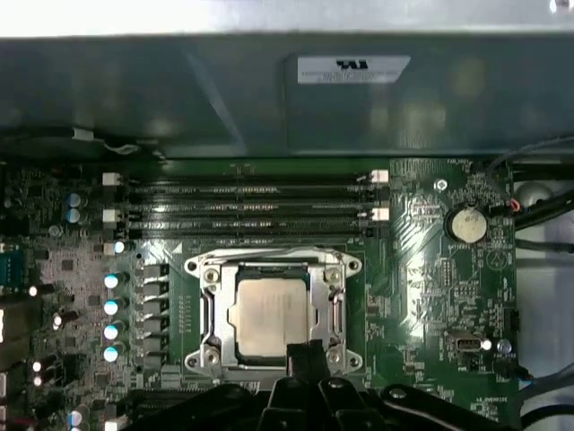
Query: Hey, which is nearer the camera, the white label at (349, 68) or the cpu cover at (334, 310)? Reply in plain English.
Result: The white label, I think.
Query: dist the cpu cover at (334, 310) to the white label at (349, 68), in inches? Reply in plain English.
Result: Roughly 5.4 inches in a straight line.
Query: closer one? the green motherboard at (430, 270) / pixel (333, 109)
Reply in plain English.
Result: pixel (333, 109)
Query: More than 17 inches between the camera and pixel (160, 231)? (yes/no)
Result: No
